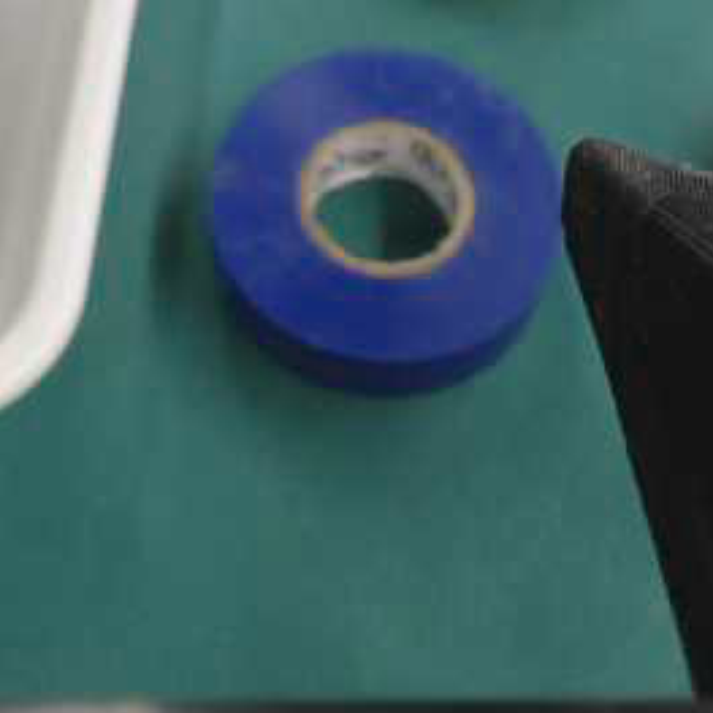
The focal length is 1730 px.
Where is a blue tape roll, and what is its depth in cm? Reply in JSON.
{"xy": [375, 329], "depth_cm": 34.6}
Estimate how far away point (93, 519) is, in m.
0.343
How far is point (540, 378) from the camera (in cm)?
36.0
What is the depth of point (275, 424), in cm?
35.4
